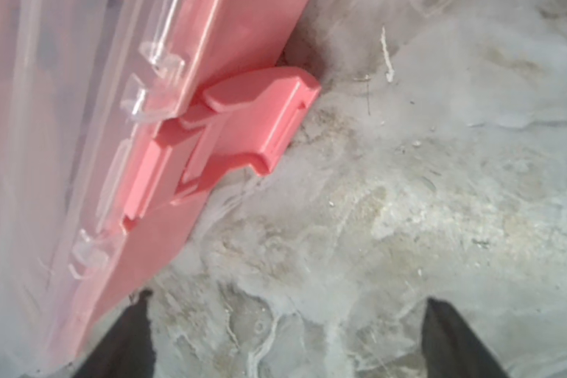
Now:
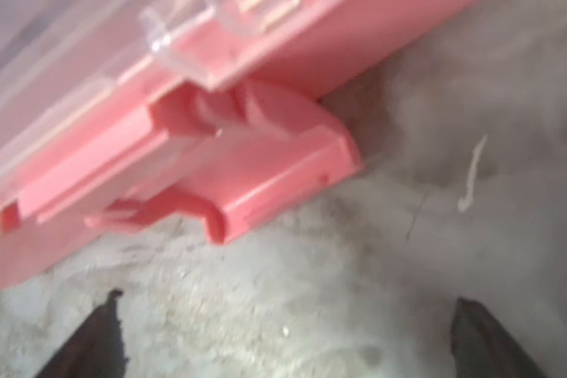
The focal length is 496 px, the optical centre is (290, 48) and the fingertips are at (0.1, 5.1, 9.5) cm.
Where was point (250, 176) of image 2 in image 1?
[264, 124]
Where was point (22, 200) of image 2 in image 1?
[127, 211]
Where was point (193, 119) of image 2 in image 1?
[184, 130]
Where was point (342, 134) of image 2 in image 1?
[297, 75]
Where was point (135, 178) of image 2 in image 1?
[178, 171]
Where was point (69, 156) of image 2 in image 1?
[140, 181]
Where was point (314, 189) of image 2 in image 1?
[300, 114]
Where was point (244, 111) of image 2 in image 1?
[212, 108]
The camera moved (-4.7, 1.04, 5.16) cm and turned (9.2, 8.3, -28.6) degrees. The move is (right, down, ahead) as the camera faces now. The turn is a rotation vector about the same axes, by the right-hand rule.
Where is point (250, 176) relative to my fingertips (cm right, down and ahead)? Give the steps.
Same point in image 1: (264, 124)
Lens distortion: small
Without the rotation = (264, 124) rotated by (-9.2, -8.3, 28.6) degrees = (136, 166)
Shift in x = 136 − 250 = -114 px
Pixels from centre = 136 − 290 = -154 px
Depth = (focal length × move right − pixels from centre × move ahead) ÷ shift = (496 × (-4.7) − (-154) × 5.16) ÷ (-114) = (-2331.2 − (-794.64)) ÷ (-114) = -1536.56 ÷ (-114) = 13.5 cm
Right of the camera ≈ -1.1 cm
Down from the camera ≈ 3.2 cm
From the fingertips = (right, down, depth) − fingertips = (-1.1, 3.2, 13.5) − (0.1, 5.1, 9.5) = (-1.2, -1.9, 4.0) cm
Between the fingers? no
